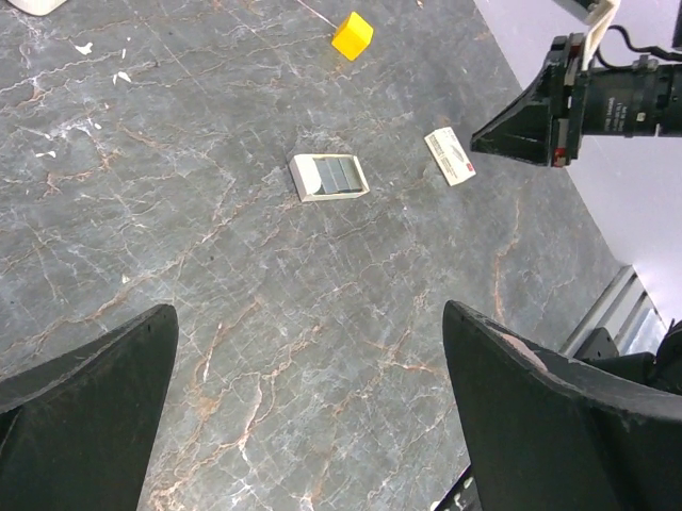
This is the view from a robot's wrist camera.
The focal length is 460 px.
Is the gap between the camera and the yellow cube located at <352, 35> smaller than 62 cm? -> Yes.
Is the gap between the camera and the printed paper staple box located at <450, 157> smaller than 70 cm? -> Yes.
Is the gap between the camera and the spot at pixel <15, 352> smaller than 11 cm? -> No.
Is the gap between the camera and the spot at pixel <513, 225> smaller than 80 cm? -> Yes.
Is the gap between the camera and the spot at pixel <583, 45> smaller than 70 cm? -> Yes.
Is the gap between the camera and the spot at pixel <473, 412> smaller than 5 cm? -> No.
